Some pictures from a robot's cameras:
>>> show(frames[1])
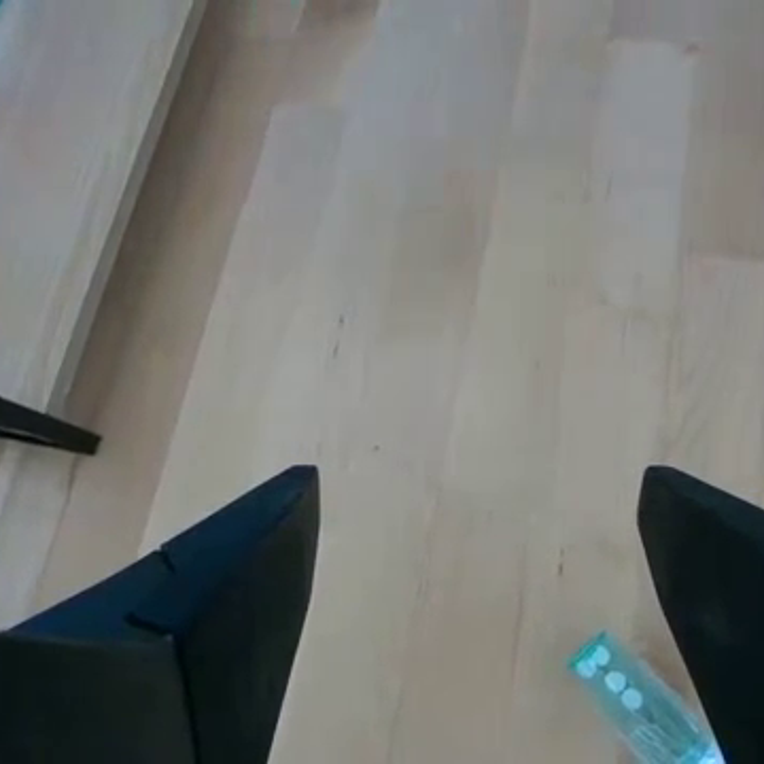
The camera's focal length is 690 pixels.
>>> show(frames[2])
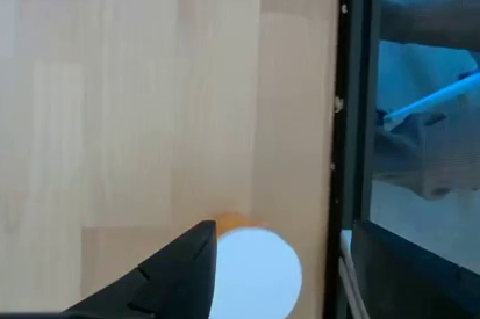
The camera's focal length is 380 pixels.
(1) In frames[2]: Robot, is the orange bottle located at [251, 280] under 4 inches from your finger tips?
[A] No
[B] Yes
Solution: [B]
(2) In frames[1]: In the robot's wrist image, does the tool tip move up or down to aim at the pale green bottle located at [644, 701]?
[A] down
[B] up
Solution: [A]
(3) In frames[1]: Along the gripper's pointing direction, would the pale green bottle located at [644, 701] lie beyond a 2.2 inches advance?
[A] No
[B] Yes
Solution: [B]
